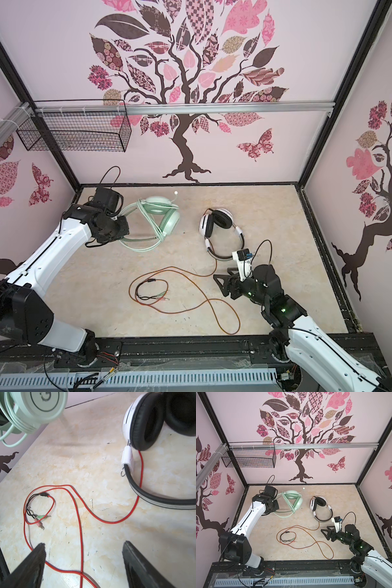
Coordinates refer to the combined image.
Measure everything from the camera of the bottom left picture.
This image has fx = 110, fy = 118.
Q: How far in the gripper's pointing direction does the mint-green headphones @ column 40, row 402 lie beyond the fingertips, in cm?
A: About 17.9 cm, forward only.
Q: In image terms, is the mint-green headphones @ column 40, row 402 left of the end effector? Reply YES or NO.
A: YES
